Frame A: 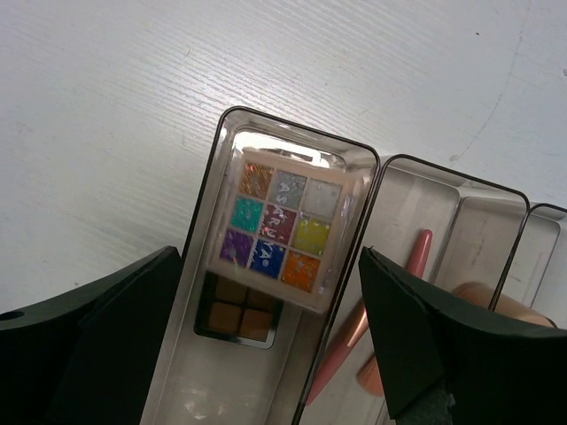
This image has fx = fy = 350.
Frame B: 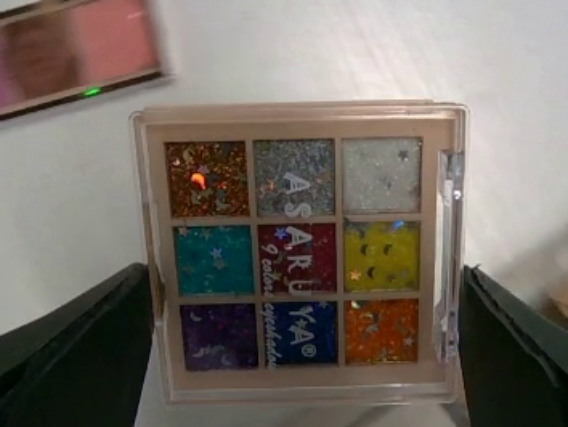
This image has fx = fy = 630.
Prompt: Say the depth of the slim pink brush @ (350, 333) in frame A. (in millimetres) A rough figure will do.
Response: 232 millimeters

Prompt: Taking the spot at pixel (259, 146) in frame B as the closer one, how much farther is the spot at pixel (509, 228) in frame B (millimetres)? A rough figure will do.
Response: 140 millimeters

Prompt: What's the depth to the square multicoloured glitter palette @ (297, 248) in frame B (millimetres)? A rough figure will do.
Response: 140 millimeters

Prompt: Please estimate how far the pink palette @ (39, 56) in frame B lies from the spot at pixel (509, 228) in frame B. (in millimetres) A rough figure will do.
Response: 219 millimeters

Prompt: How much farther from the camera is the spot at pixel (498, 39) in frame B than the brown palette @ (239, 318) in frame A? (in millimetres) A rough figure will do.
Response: 47 millimeters

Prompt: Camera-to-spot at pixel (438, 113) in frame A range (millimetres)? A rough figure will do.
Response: 221 millimeters

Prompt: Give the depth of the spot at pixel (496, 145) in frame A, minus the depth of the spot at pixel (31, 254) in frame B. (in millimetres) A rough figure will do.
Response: -61 millimeters

